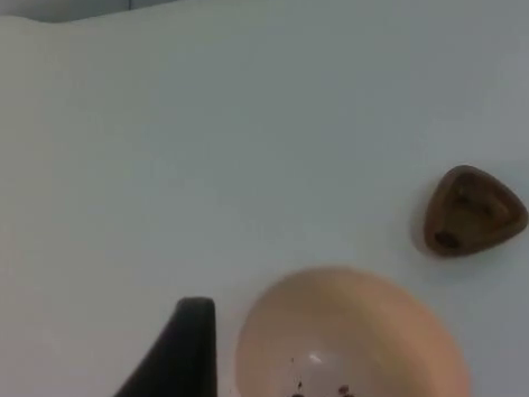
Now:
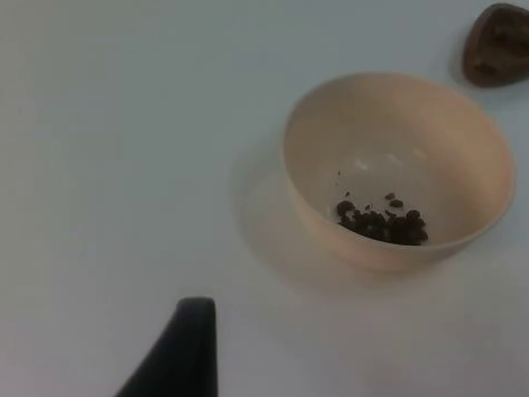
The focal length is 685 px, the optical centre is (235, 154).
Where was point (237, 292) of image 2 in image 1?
out of view
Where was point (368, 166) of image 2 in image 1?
[323, 355]
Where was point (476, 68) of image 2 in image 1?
[438, 236]
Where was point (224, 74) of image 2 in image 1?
[181, 227]
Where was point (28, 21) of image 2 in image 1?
out of view
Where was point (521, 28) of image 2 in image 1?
[484, 194]
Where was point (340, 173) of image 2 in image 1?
[294, 362]
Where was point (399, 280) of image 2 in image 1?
out of view
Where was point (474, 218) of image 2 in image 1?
out of view
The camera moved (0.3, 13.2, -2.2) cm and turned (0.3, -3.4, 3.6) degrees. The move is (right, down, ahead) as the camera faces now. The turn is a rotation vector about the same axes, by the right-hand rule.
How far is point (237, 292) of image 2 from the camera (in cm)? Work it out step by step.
In image 1: out of view, so can't triangulate
Estimated depth ≈ 44.3 cm
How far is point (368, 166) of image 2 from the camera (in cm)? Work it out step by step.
In image 1: (323, 355)
Lens distortion: small
Corrected for the turn = (323, 355) rotated by (-0.3, 3.4, -3.6) degrees = (378, 354)
Disparity in y = 354 − 166 = 188 px
Pixels from centre = 354 − 154 = 200 px
Depth = (focal length × move down − pixels from centre × move ahead) ÷ disparity = (685 × 13.2 − 200 × (-2.2)) ÷ 188 = (9042 − (-440)) ÷ 188 = 9482 ÷ 188 = 50.4 cm
